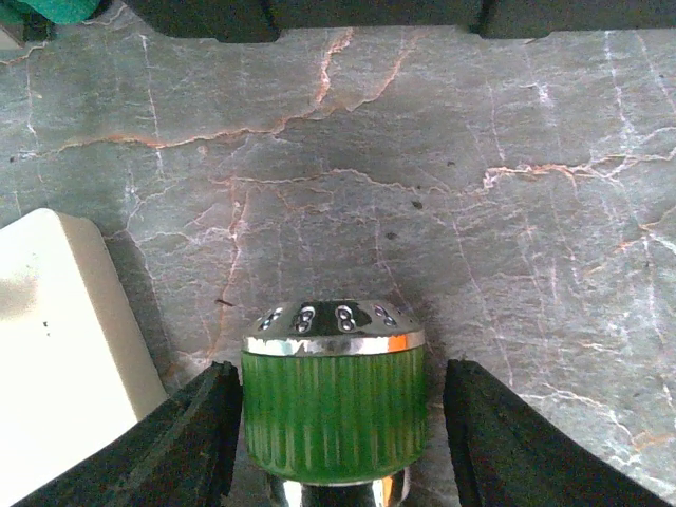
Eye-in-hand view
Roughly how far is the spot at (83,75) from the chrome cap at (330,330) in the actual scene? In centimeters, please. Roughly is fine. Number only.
11
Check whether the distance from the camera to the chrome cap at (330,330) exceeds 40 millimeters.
yes
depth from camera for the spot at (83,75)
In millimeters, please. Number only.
125
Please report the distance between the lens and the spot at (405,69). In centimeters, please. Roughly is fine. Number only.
11
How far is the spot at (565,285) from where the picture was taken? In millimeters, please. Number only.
102
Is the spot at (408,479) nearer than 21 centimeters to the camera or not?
yes
